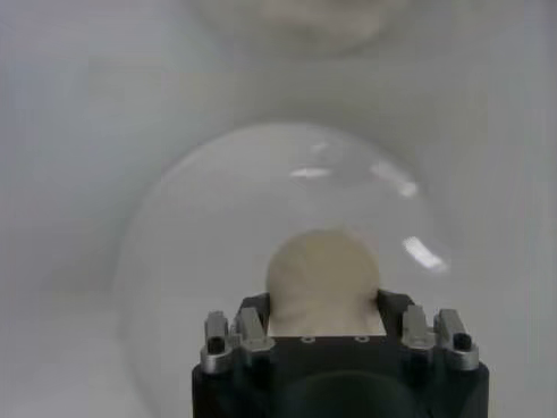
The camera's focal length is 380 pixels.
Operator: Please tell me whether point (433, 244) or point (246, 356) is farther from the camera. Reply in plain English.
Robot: It would be point (433, 244).
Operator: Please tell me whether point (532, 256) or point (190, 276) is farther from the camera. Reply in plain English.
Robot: It would be point (532, 256).
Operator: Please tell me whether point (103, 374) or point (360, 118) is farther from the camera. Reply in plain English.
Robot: It would be point (360, 118).
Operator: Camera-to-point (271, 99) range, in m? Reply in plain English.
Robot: About 0.367m from the camera.
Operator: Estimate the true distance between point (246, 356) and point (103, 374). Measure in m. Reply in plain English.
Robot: roughly 0.233m
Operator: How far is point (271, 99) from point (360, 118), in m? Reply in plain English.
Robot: Close to 0.093m.
